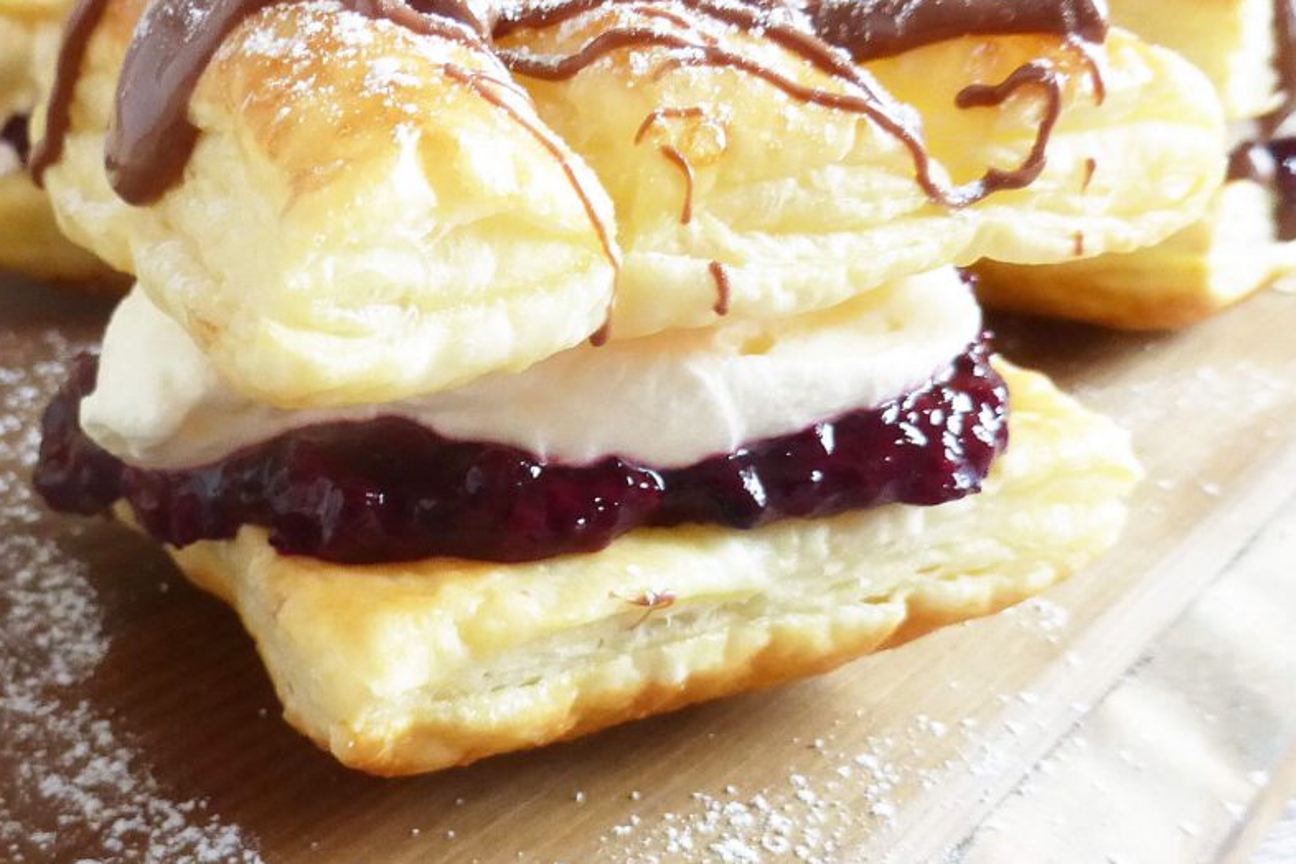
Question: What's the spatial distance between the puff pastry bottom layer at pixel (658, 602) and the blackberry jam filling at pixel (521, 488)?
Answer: About 14 mm.

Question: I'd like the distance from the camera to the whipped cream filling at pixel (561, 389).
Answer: About 213 mm.

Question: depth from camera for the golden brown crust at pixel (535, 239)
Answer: About 196 mm.

